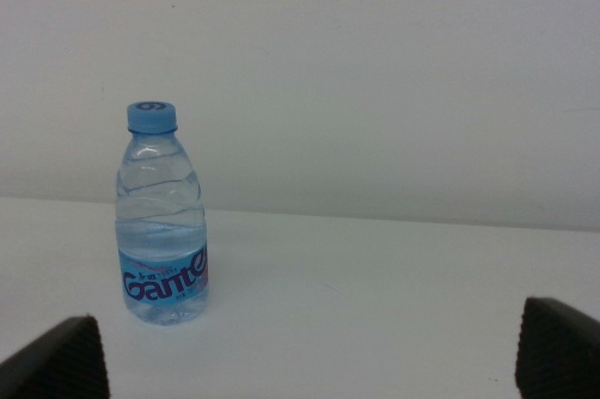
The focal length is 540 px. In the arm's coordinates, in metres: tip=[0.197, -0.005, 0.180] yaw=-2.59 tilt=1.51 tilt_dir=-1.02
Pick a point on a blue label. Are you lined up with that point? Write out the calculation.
Blue label: pixel (161, 282)
Going straight down, the gripper lands: below the picture
Offset right in the picture ≈ -0.095 m
Offset up in the picture ≈ 0.258 m
Picture right, in the arm's axes = (cos(yaw), sin(yaw)) = (cos(-2.59), sin(-2.59)) = (-0.852, -0.524)
Picture up, in the arm's axes = (-sin(yaw), cos(yaw)) = (0.524, -0.852)
Move = offset right × picture right + offset up × picture up = -0.095 × (-0.852, -0.524) + 0.258 × (0.524, -0.852) = (0.216, -0.170) m
Goal = tip + move = (0.197, -0.005) + (0.216, -0.170) = (0.413, -0.175) m
Distance to move = √(0.216² + (-0.170)²) = 0.275 m
Lined up (within 0.02 m)? 0.275 ≥ 0.02, so no
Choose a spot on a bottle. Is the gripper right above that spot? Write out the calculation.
Bottle: pixel (161, 234)
Going straight down, the gripper lands: below the picture
Offset right in the picture ≈ -0.094 m
Offset up in the picture ≈ 0.261 m
Picture right, in the arm's axes = (cos(yaw), sin(yaw)) = (cos(-2.59), sin(-2.59)) = (-0.852, -0.524)
Picture up, in the arm's axes = (-sin(yaw), cos(yaw)) = (0.524, -0.852)
Move = offset right × picture right + offset up × picture up = -0.094 × (-0.852, -0.524) + 0.261 × (0.524, -0.852) = (0.217, -0.173) m
Goal = tip + move = (0.197, -0.005) + (0.217, -0.173) = (0.414, -0.178) m
Distance to move = √(0.217² + (-0.173)²) = 0.278 m
Lined up (within 0.02 m)? 0.278 ≥ 0.02, so no
